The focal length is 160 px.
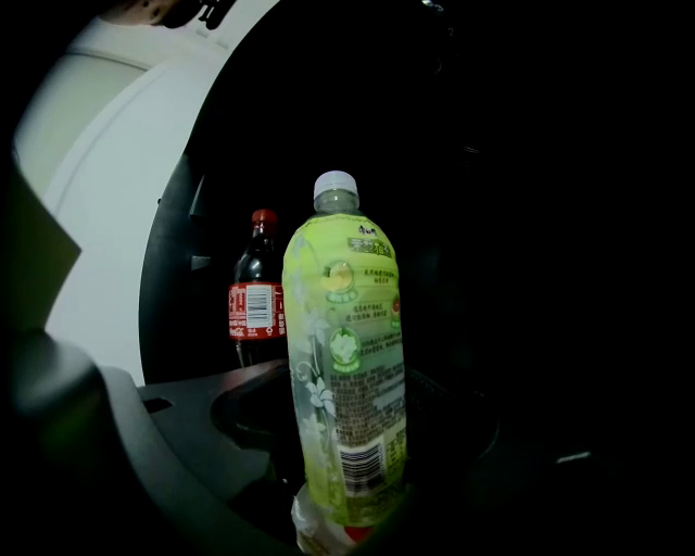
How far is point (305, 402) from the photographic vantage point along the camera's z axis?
0.062 metres

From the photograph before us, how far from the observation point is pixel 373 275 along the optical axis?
0.067 m

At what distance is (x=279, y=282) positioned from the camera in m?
0.136

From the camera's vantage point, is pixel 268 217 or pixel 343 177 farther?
pixel 268 217

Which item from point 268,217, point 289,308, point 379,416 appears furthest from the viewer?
point 268,217

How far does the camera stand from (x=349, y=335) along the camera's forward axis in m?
0.060

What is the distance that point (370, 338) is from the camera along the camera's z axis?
62 millimetres

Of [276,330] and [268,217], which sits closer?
[276,330]

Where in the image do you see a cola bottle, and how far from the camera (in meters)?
[257, 292], 0.122 meters

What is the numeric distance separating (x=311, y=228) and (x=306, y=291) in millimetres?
29

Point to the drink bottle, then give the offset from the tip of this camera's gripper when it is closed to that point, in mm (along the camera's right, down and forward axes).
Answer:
(344,368), offset (5, -19, -49)

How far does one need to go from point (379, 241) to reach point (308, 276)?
0.035 meters

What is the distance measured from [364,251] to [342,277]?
1.5 cm

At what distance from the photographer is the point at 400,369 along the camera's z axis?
7.5 centimetres

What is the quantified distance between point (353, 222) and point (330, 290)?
0.110 feet

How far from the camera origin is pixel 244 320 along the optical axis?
0.381 ft

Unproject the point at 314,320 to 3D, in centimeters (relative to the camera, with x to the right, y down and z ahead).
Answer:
(-1.4, 1.7, 6.3)

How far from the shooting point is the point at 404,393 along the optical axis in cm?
6.7

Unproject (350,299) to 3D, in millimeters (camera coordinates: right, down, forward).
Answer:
(0, 8, 62)
